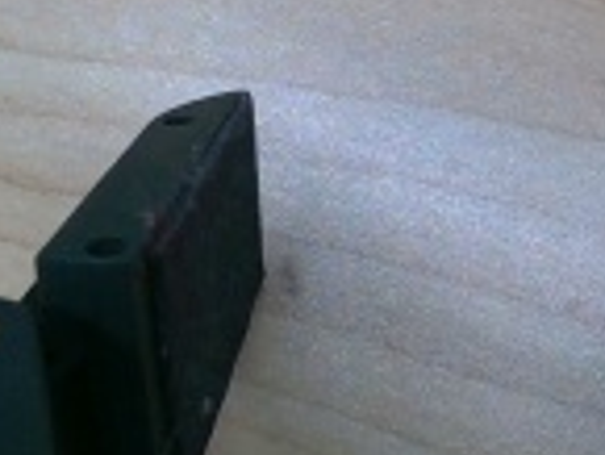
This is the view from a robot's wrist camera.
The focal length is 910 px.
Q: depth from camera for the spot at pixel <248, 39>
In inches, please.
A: 5.0
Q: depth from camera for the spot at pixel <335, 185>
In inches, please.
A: 4.6
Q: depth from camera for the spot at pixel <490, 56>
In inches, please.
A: 4.8
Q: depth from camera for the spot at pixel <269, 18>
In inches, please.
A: 5.0
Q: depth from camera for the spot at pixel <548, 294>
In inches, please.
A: 4.2
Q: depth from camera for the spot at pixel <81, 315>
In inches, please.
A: 2.7
